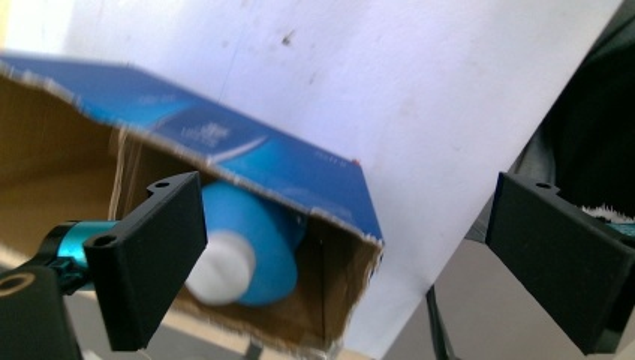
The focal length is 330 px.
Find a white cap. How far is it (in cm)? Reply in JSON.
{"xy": [222, 269], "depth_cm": 16.7}
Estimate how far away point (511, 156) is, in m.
0.334
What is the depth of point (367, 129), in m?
0.329
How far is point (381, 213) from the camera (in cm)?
35.8
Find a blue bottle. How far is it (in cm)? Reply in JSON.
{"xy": [255, 237], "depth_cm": 17.9}
